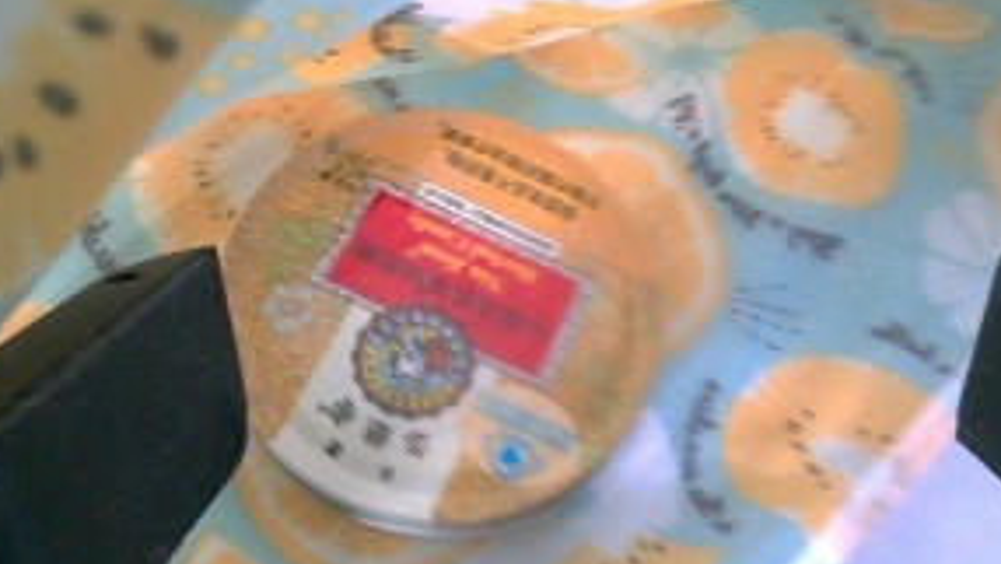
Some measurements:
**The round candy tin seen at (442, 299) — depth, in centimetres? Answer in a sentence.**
Measured from the camera, the round candy tin seen at (442, 299) is 12 cm away.

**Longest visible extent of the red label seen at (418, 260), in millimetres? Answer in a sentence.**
The physical length of the red label seen at (418, 260) comes to roughly 37 mm.

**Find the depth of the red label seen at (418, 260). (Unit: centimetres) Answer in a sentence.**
Looking through the camera, the red label seen at (418, 260) is about 12 cm away.

